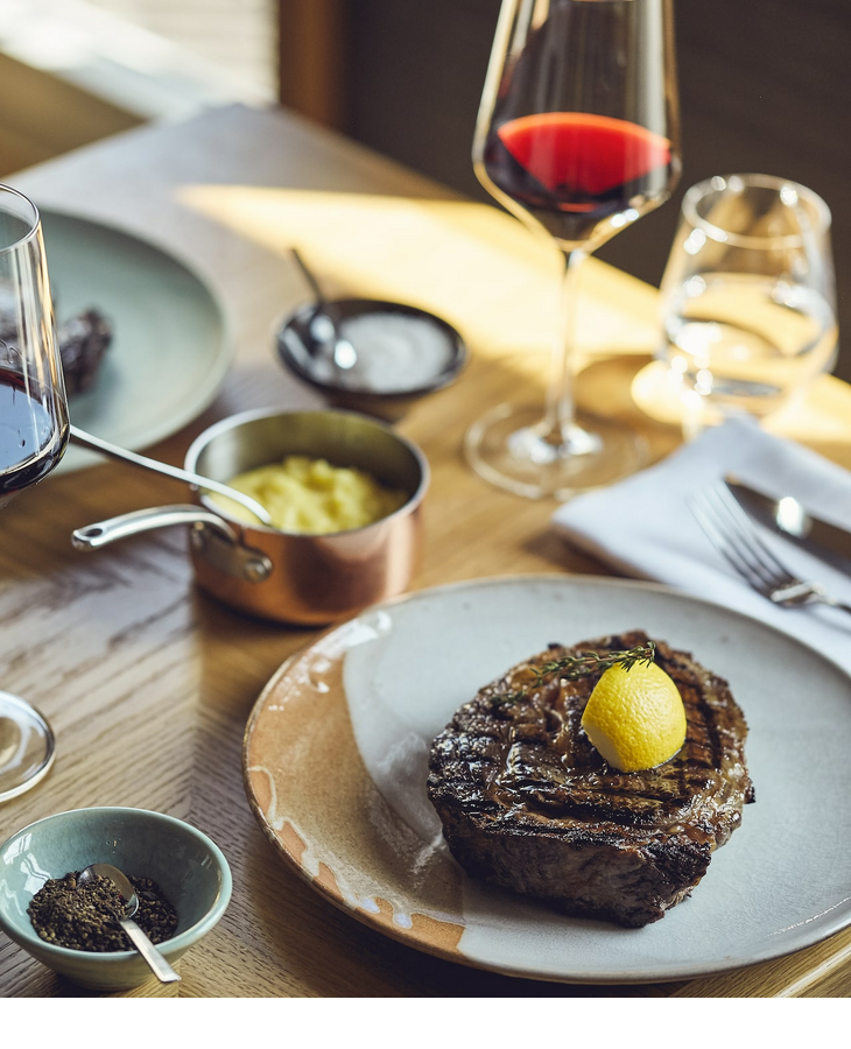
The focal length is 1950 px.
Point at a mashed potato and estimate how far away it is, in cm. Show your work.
Position in the image: (313, 495)
Opposite edges: (212, 495), (403, 500)
Size in pixels = sqrt((403 - 212)^2 + (500 - 495)^2) = 191 px
Actual size ≈ 8.0 cm
Distance from the camera = focal length * actual size / size in pixels = 1950 * 8.0 / 191 = 81.7 cm
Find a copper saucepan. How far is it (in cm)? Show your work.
Position in the image: (276, 553)
Opposite edges: (74, 535), (420, 514)
Size in pixels = sqrt((420 - 74)^2 + (535 - 514)^2) = 347 px
Actual size ≈ 14.0 cm
Distance from the camera = focal length * actual size / size in pixels = 1950 * 14.0 / 347 = 78.7 cm
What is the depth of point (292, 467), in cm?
82.7
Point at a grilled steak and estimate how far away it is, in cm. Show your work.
Position in the image: (579, 798)
Opposite edges: (428, 785), (752, 798)
Size in pixels = sqrt((752 - 428)^2 + (798 - 785)^2) = 324 px
Actual size ≈ 11.1 cm
Distance from the camera = focal length * actual size / size in pixels = 1950 * 11.1 / 324 = 66.8 cm
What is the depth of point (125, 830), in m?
0.657
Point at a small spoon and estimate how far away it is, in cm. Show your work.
Position in the image: (167, 471)
Opposite edges: (71, 431), (267, 511)
Size in pixels = sqrt((267 - 71)^2 + (511 - 431)^2) = 212 px
Actual size ≈ 8.2 cm
Distance from the camera = focal length * actual size / size in pixels = 1950 * 8.2 / 212 = 75.4 cm
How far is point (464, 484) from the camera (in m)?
0.893
